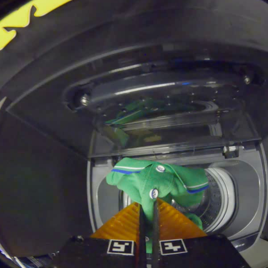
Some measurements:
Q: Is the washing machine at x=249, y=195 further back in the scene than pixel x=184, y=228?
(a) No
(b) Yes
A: (b) Yes
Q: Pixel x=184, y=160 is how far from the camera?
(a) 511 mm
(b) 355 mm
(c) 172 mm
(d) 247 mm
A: (d) 247 mm
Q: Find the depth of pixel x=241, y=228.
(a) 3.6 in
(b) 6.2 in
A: (b) 6.2 in
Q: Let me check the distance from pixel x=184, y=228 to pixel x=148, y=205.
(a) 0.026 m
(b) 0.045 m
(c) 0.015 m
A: (b) 0.045 m
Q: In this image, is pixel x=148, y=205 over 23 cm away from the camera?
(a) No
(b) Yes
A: (a) No
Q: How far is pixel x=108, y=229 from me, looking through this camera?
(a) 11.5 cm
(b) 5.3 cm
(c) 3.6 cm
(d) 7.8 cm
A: (d) 7.8 cm
